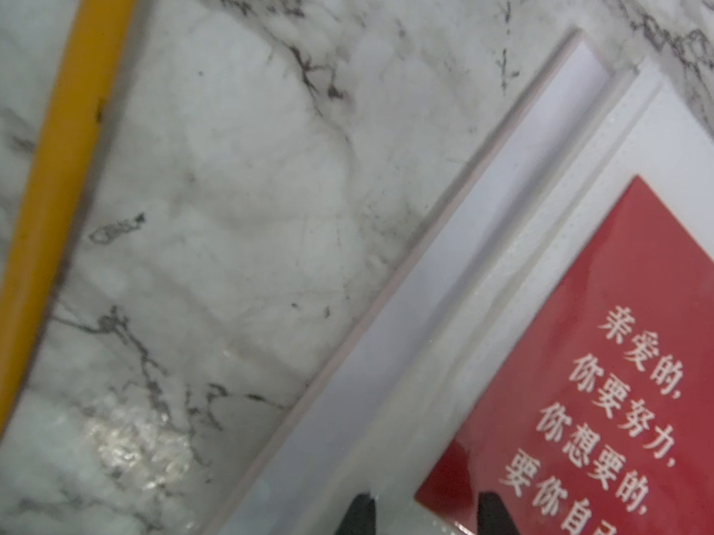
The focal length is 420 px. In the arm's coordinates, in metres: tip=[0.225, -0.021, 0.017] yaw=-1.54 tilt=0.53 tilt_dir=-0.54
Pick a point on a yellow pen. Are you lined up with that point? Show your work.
Yellow pen: at (62, 149)
Going straight down, the gripper lands at: (419, 511)
Offset right in the picture: about -0.067 m
Offset up in the picture: about 0.072 m
Picture right, in the arm's axes = (cos(yaw), sin(yaw)) = (cos(-1.54), sin(-1.54)) = (0.031, -1.000)
Picture up, in the arm's axes = (-sin(yaw), cos(yaw)) = (1.000, 0.031)
Move = offset right * picture right + offset up * picture up = -0.067 * (0.031, -1.000) + 0.072 * (1.000, 0.031) = (0.070, 0.069) m
Goal = tip + move = (0.225, -0.021) + (0.070, 0.069) = (0.295, 0.048) m
Distance to move = sqrt(0.070^2 + 0.069^2) = 0.098 m
Lined up (within 0.02 m)? 0.098 >= 0.02, so no
